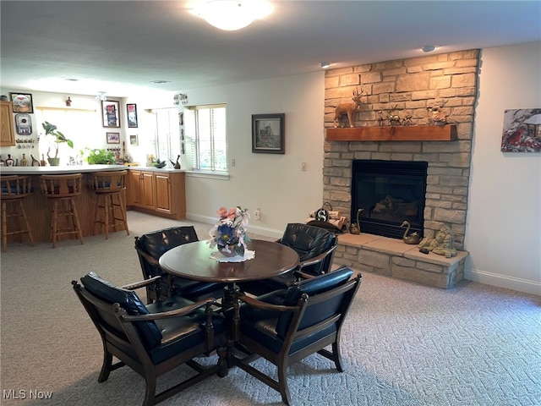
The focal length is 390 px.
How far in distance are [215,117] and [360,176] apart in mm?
3087

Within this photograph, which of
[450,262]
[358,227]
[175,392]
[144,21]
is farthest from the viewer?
[358,227]

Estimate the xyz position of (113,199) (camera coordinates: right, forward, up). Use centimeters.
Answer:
(-259, 638, 6)

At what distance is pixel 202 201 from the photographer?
23.6ft

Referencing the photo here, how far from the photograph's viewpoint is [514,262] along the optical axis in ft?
13.1

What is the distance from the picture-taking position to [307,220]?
5148 millimetres

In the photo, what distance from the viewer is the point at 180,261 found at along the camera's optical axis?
2.75 m

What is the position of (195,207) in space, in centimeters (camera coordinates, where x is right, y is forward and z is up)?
(-142, 735, -9)

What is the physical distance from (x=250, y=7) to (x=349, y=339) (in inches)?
98.6

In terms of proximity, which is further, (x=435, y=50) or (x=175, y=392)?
(x=435, y=50)

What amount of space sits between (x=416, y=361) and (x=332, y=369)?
60cm

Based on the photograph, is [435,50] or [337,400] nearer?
[337,400]

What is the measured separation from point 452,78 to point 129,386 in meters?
4.10

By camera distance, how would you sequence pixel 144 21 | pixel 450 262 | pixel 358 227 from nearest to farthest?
pixel 144 21
pixel 450 262
pixel 358 227

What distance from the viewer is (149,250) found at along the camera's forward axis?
3166 mm

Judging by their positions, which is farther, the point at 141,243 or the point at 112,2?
the point at 141,243

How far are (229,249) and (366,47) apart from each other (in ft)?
8.09

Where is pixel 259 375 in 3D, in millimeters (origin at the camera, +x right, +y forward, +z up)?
(-65, 2361, -1051)

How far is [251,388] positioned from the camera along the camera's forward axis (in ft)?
7.79

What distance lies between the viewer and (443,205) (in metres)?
4.31

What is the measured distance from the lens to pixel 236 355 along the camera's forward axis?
2.74 m

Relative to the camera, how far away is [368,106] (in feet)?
15.6

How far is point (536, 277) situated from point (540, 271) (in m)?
0.07
